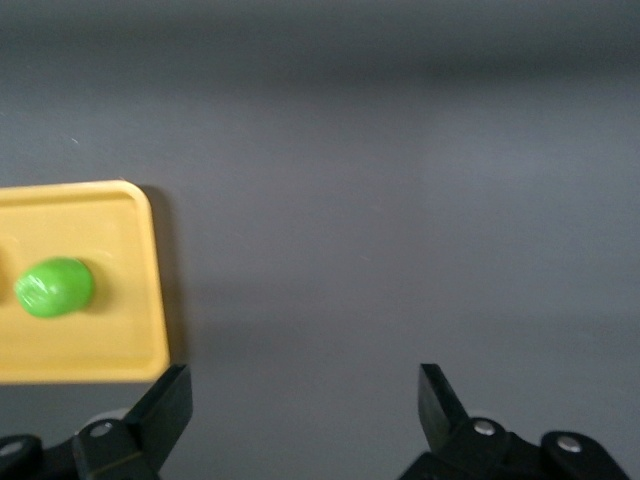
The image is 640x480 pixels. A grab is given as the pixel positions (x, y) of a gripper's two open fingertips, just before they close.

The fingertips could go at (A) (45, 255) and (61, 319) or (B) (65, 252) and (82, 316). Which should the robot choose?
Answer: A

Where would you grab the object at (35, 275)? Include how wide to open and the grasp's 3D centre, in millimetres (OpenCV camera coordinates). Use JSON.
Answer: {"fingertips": [[40, 254], [67, 320]], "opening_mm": 90, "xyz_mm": [-343, 59, 490]}

